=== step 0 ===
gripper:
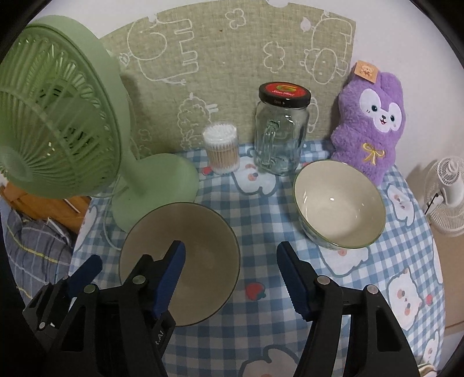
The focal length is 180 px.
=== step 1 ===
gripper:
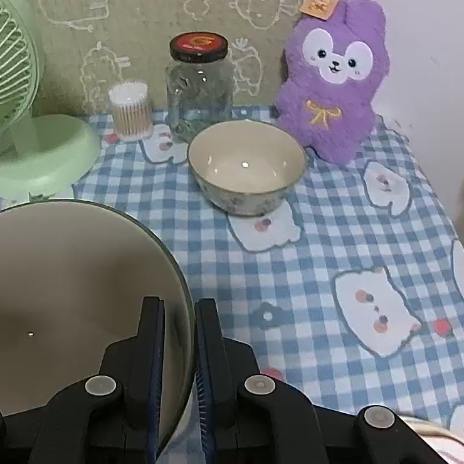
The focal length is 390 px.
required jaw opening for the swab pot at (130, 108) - 5.4 cm
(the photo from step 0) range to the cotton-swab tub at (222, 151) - 26.4 cm
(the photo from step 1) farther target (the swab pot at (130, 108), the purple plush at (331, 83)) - the swab pot
